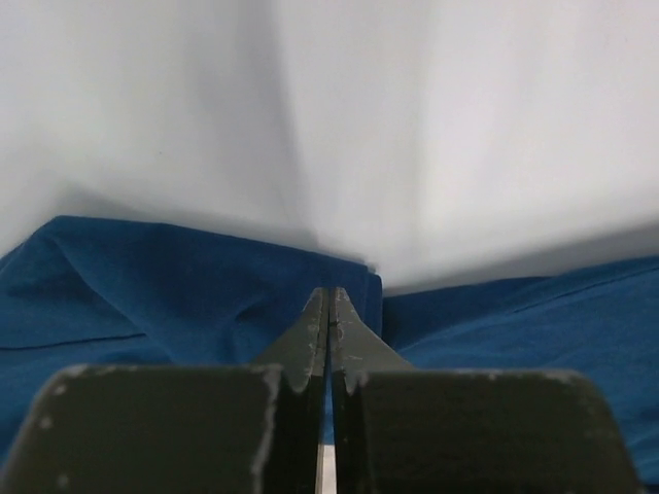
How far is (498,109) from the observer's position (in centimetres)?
14.3

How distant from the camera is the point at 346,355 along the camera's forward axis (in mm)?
86

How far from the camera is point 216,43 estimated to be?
134 mm

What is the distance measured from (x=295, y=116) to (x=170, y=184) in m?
0.06

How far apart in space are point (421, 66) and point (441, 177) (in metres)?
0.04

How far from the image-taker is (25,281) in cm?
15.0

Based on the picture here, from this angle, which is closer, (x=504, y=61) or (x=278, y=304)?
(x=504, y=61)

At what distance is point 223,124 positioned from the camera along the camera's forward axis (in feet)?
0.48

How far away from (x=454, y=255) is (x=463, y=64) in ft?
0.25

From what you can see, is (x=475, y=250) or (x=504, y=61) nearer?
(x=504, y=61)

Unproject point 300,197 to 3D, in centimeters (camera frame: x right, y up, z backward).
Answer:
(-1.0, 2.0, -16.0)

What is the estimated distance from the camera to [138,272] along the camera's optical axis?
153mm

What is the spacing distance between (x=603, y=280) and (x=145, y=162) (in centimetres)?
19.3

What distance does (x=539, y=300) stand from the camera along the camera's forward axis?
169 mm

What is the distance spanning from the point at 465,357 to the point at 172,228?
14.4cm

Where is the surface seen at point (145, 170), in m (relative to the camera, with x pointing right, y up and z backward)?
(-0.069, 0.030, -0.155)

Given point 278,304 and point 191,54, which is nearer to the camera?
point 191,54

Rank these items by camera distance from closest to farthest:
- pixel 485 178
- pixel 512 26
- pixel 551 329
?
1. pixel 512 26
2. pixel 485 178
3. pixel 551 329

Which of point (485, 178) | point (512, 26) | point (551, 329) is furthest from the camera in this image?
point (551, 329)

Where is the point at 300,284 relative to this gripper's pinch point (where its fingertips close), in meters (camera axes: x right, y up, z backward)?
(-0.009, 0.003, -0.017)

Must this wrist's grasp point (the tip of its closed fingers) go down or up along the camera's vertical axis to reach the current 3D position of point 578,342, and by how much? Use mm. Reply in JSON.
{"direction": "down", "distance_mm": 26}

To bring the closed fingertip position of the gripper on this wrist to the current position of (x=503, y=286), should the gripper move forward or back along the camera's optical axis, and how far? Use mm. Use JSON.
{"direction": "forward", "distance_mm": 25}

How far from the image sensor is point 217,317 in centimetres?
16.1

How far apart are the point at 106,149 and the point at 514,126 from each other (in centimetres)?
15.1

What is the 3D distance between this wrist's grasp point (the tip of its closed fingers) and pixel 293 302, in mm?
21

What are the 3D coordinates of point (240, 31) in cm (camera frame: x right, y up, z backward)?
(-2.8, 7.1, -13.2)

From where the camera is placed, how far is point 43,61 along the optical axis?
0.14 meters
